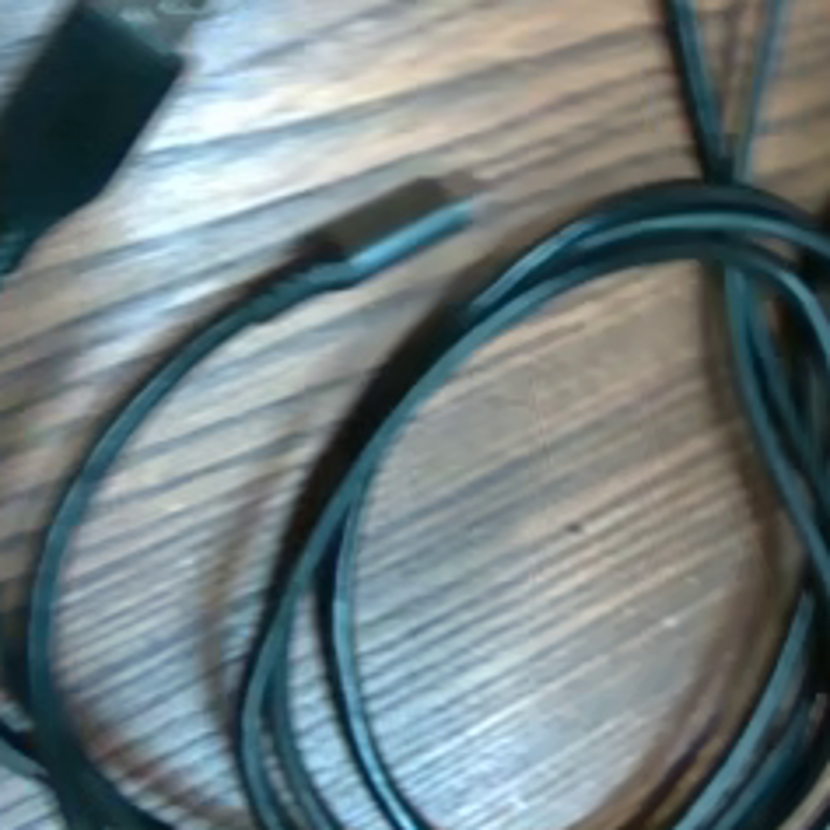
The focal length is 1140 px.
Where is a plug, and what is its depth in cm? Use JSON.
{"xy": [103, 71], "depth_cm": 14.6}
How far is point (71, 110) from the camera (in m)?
0.144
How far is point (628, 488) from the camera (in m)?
0.208
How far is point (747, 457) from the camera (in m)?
0.219
